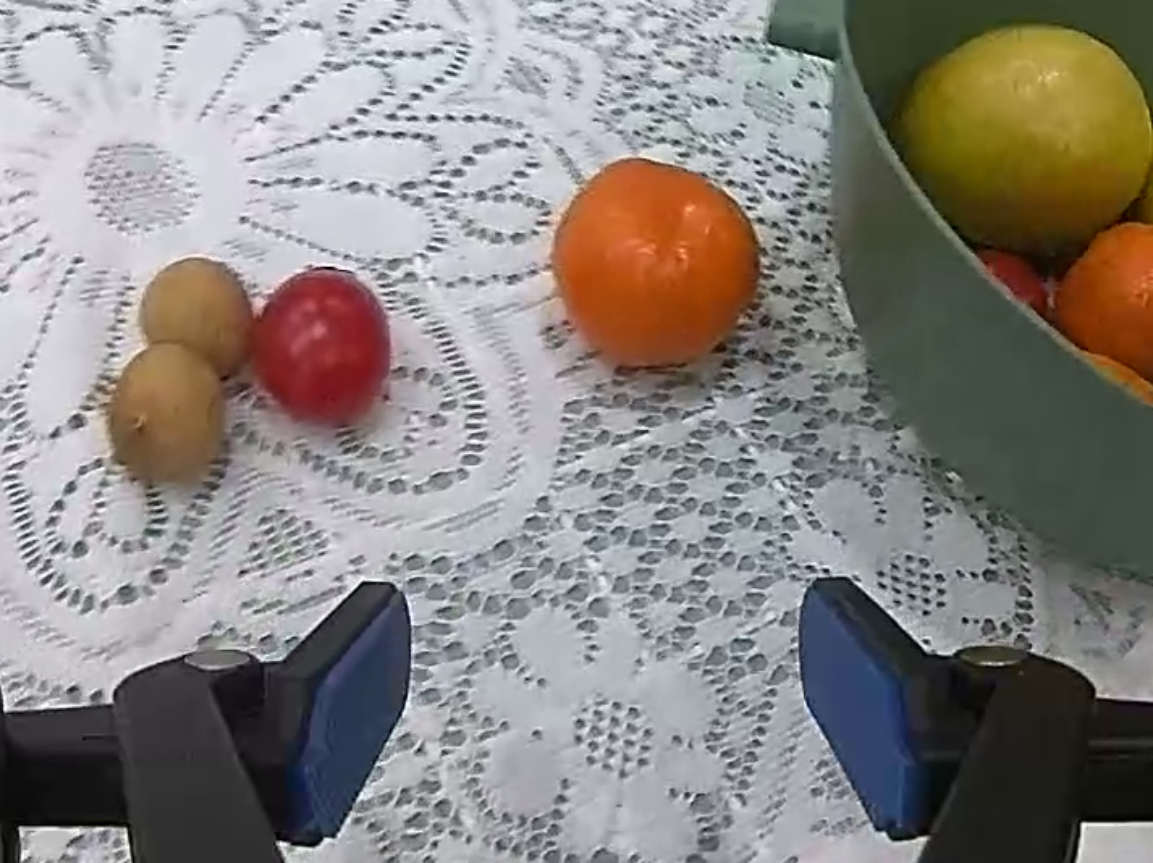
Is the green bowl near (1123, 484) more or less of a hazard to an arm working on the left side of the view than to one on the right?
less
Which image direction, left or right, takes a centred tool away from the green bowl near (1123, 484)?
left
